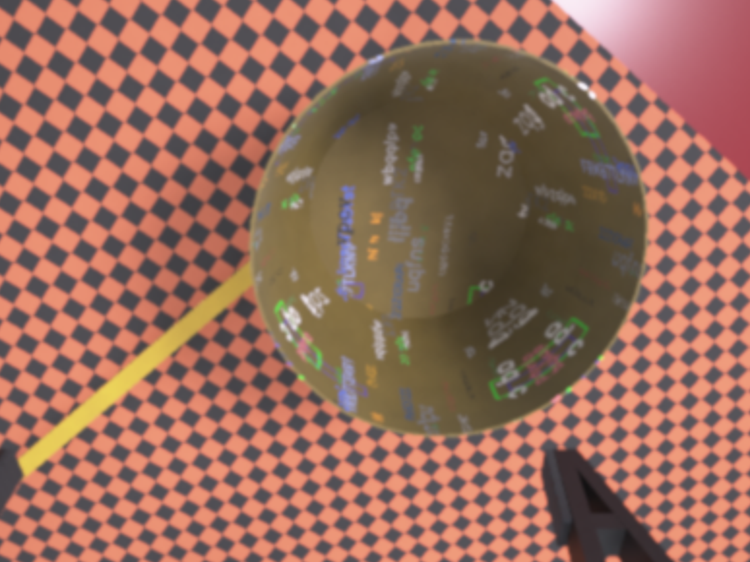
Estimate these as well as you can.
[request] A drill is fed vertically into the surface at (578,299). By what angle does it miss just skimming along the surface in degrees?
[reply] 8 deg
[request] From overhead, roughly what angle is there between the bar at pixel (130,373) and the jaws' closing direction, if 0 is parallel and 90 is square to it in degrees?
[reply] 39 deg
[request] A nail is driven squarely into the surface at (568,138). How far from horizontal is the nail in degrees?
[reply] 10 deg
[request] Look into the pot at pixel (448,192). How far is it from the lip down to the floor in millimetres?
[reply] 104 mm
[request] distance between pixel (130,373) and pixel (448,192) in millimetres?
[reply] 205 mm
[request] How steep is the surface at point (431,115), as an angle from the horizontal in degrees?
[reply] 0 deg
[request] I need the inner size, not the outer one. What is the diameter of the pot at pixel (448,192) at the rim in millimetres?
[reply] 157 mm
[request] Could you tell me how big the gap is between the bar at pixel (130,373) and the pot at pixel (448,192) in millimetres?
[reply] 23 mm
